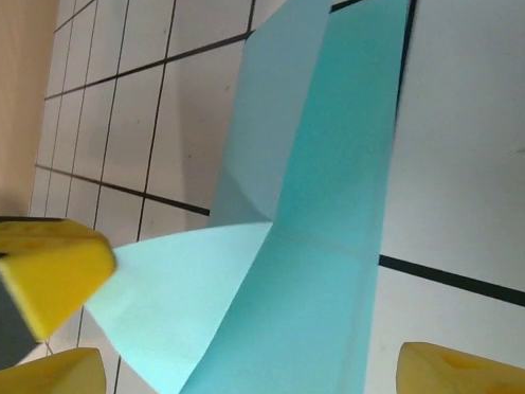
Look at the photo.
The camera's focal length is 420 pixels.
forward reach from fingertips to the paper at (325, 273)	73 millimetres
the paper at (325, 273) lateral displacement relative to the gripper	right by 33 millimetres
